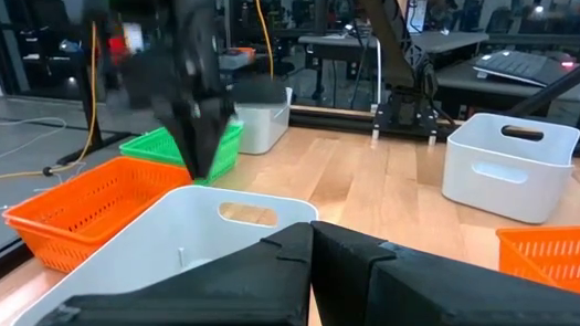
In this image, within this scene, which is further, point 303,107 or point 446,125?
point 303,107

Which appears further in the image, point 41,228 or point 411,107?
point 411,107

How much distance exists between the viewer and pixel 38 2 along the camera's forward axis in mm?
1718

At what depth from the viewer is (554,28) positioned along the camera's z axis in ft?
8.751

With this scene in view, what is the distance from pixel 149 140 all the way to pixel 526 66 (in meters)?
0.905

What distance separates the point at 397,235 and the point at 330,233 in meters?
0.348

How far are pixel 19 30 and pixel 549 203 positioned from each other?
11.129 ft

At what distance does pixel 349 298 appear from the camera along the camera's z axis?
67mm

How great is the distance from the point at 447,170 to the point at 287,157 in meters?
0.258

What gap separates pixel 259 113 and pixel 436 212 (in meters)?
0.308

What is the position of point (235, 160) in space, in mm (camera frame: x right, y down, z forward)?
(-89, -3, 583)

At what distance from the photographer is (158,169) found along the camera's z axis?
17.45 inches

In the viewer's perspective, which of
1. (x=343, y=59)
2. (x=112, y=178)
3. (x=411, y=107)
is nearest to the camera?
(x=112, y=178)

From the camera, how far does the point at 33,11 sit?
5.688 feet

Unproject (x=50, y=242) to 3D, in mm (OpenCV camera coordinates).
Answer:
(-222, 74, 318)

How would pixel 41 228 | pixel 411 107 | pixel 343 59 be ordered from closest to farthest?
1. pixel 41 228
2. pixel 411 107
3. pixel 343 59

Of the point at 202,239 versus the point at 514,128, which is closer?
the point at 202,239

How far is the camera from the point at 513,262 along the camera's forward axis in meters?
0.302

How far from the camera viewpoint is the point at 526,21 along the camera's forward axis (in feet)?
8.827

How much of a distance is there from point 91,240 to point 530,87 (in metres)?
0.879

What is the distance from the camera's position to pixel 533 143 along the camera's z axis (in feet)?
1.824

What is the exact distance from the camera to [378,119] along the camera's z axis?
0.734 meters

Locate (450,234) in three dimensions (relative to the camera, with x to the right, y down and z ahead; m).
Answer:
(0.185, 0.083, 0.415)
